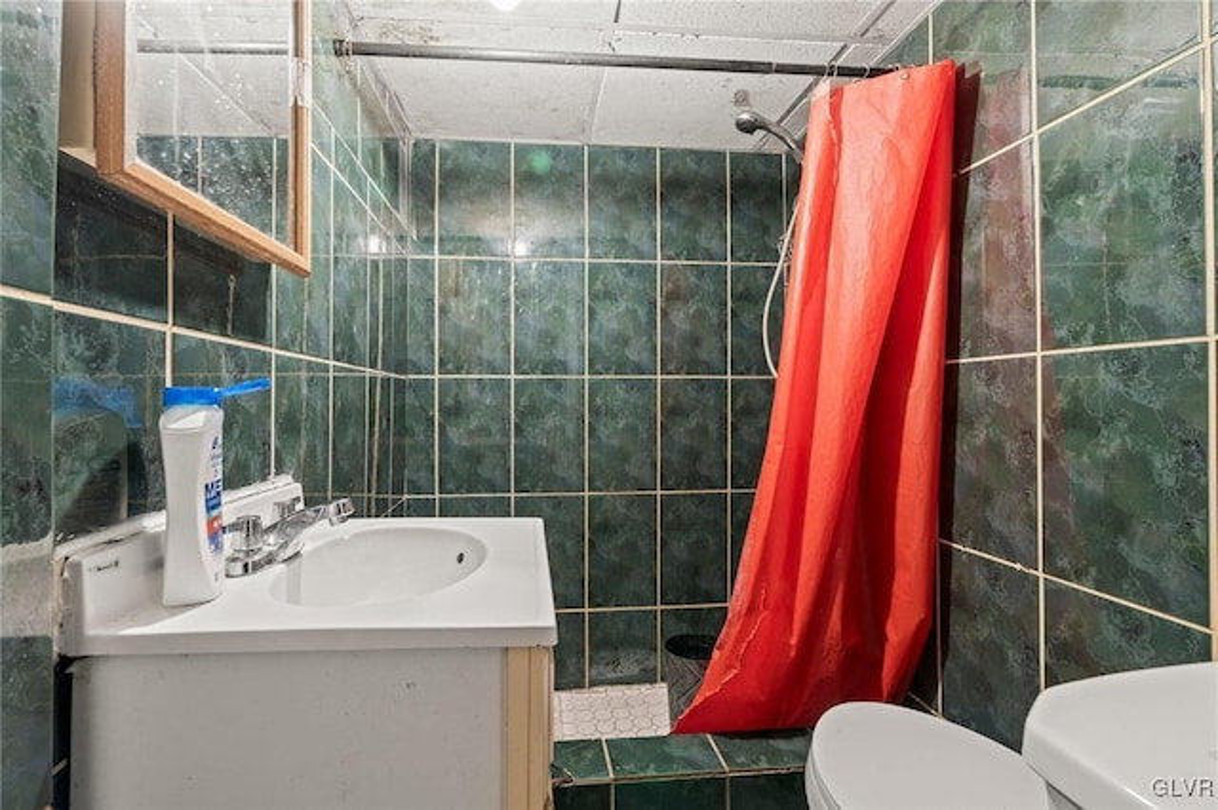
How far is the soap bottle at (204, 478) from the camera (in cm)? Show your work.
Edges: (217, 386), (165, 606)
Physical size ≈ 25.4 cm
Size in pixels = √((217 − 165)² + (606 − 386)²) = 226 px
Focal length ≈ 580 px
Depth = focal length × physical size / size in pixels = 580 × 25.4 / 226 = 65.2 cm
